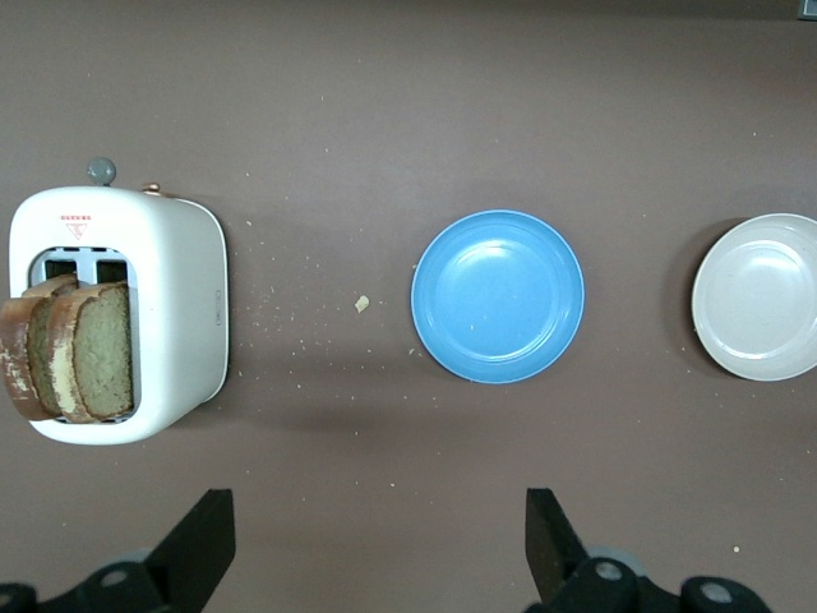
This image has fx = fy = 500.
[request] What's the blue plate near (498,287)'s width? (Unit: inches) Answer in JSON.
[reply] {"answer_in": 7.8}
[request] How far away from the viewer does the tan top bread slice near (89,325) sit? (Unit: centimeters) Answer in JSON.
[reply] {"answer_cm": 36.9}
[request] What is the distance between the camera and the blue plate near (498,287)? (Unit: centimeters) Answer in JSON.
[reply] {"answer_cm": 57.8}
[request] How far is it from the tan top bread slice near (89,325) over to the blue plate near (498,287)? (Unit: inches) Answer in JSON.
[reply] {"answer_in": 15.9}
